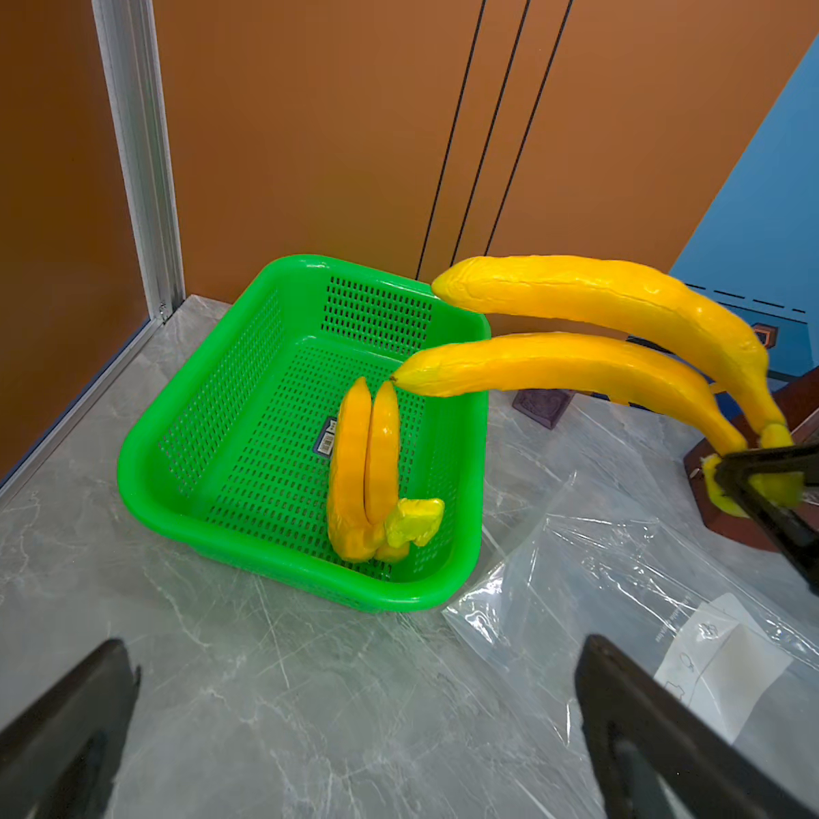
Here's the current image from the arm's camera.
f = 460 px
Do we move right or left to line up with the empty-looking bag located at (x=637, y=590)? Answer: right
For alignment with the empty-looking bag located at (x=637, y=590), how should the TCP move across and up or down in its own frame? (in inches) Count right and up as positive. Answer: [10.1, -9.7]
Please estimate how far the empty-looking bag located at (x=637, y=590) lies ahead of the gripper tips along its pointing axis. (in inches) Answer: 9.4
